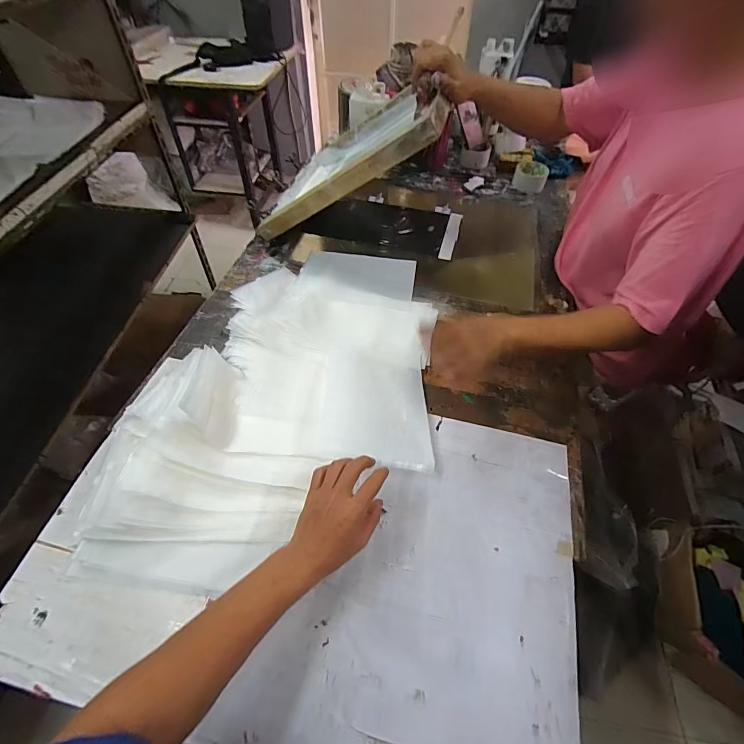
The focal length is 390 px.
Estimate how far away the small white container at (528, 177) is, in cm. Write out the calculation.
Edges: (536, 160), (525, 194)
Physical size ≈ 10.1 cm
Apparent size = √((536 − 525)² + (194 − 160)²) = 36 px
Depth = focal length × physical size / apparent size = 390 × 10.1 / 36 = 109.4 cm
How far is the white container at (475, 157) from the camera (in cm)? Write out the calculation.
Edges: (459, 158), (490, 158)
Physical size ≈ 9.0 cm
Apparent size = 490 − 459 = 31 px
Depth = focal length × physical size / apparent size = 390 × 9.0 / 31 = 113.2 cm
